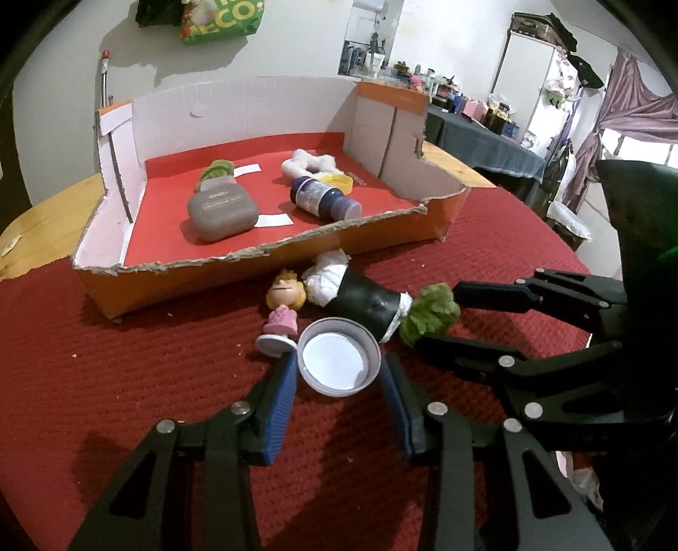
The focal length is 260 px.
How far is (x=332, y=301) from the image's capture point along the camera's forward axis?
13.6 cm

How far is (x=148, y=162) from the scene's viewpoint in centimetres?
20.6

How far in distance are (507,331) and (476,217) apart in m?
0.167

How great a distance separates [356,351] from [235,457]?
0.281 ft

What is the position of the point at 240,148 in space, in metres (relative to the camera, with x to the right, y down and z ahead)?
(-0.118, -0.171, 0.257)

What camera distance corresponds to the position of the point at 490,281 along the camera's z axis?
19.6 centimetres

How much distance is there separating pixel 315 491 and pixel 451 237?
229 mm

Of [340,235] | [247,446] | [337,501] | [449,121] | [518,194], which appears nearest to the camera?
[247,446]

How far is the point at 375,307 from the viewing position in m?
0.136

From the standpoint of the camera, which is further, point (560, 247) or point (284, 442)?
point (560, 247)

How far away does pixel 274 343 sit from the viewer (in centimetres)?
11.8

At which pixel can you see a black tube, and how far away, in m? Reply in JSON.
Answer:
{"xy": [368, 303], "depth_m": 0.137}

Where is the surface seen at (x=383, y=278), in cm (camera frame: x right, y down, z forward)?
(3.0, -1.0, 17.5)

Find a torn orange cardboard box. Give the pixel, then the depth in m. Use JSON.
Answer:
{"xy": [271, 265], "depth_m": 0.143}

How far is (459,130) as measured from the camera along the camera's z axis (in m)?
0.762

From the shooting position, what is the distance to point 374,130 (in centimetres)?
26.4

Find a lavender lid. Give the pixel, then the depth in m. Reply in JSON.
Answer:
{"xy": [339, 358], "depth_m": 0.127}

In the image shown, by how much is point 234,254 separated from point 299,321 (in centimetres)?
5.4

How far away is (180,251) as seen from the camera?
0.509ft

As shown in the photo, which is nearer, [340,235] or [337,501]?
[337,501]

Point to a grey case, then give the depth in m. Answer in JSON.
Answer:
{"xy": [223, 209], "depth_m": 0.161}

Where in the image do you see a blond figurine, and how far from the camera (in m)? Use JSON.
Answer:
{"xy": [282, 311], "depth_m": 0.130}

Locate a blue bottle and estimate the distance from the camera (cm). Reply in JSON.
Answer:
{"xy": [323, 196], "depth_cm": 18.5}
